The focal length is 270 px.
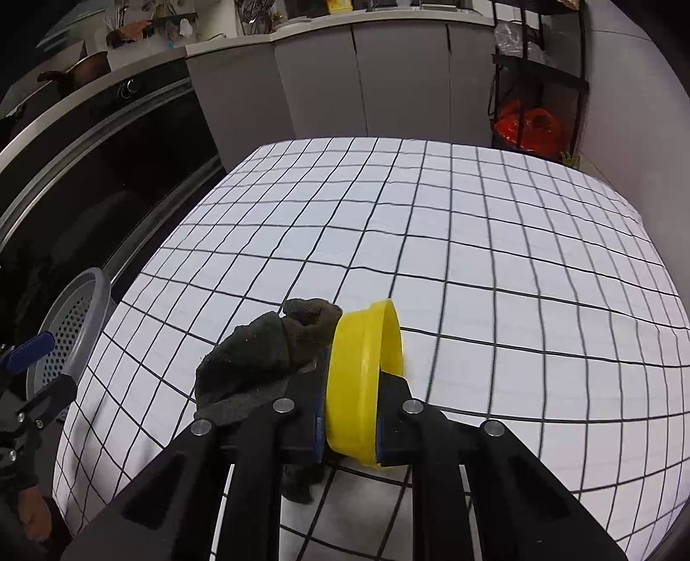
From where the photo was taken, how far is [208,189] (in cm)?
70.5

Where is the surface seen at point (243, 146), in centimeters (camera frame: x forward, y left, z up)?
(79.7, 37.2, 53.5)

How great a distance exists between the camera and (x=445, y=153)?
32.5 centimetres

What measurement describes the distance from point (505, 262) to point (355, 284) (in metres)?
0.127

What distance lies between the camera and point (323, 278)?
211 mm

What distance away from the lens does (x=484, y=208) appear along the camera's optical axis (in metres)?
0.240

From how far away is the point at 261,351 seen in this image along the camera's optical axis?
136 mm

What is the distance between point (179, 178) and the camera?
0.583 m

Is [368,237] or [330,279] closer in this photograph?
[330,279]

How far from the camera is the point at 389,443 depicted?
6.7cm

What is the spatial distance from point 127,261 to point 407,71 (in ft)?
3.652

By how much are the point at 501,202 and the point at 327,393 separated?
27.4 centimetres

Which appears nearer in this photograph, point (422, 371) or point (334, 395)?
point (334, 395)

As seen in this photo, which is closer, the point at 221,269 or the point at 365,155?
the point at 221,269

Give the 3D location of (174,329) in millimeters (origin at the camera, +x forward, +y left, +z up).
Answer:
(202, 156, -31)

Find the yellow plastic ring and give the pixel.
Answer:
[362, 384]

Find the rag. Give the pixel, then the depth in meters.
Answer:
(268, 363), 0.135 meters

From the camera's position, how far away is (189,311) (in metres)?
0.212

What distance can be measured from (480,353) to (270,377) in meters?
0.128
